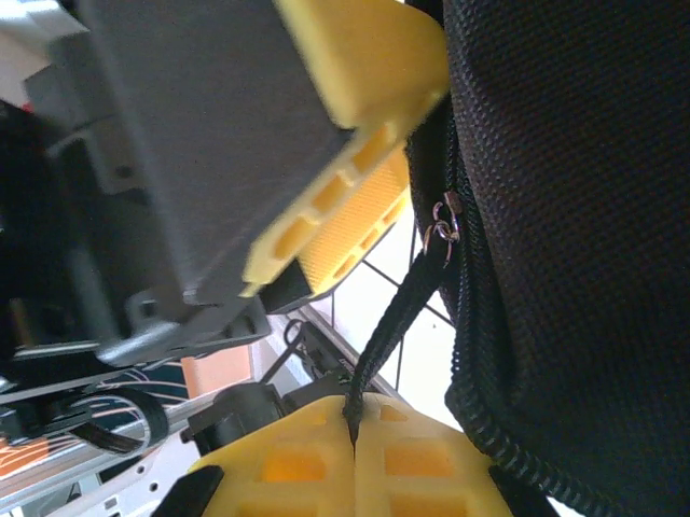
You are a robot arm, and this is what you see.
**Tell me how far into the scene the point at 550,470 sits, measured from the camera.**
6.4 centimeters

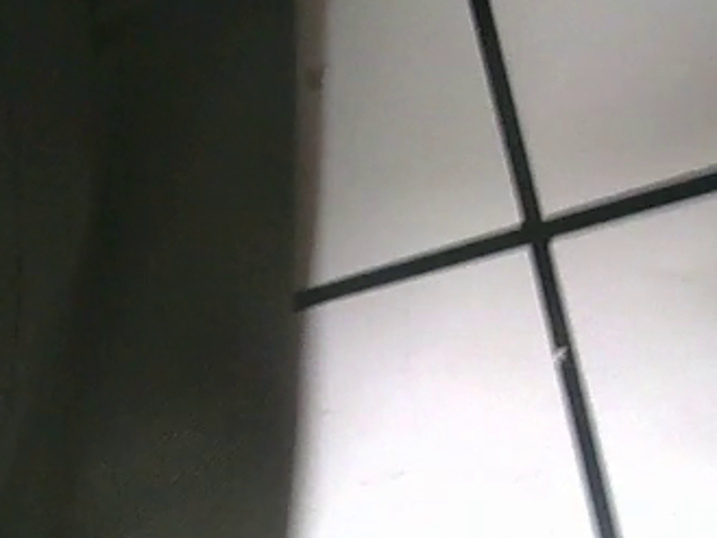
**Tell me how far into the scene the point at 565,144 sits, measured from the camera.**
15.1 centimeters

